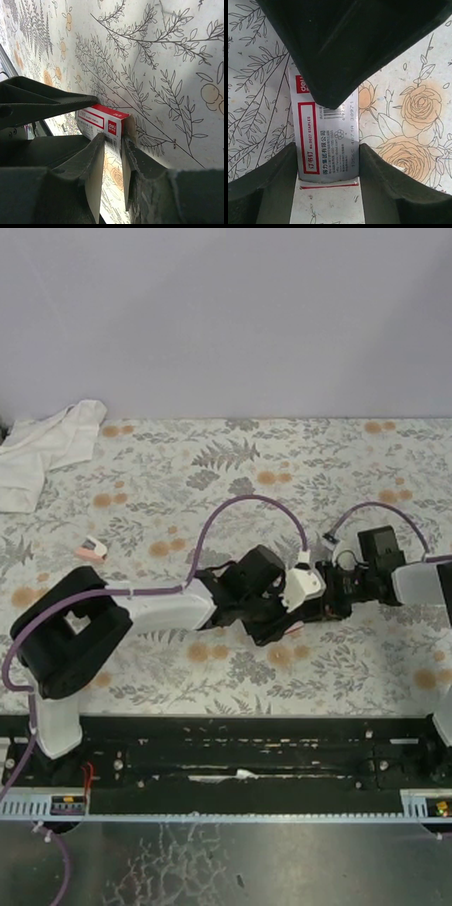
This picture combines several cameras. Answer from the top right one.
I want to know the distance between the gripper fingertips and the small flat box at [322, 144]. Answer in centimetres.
1.7cm from the fingertips.
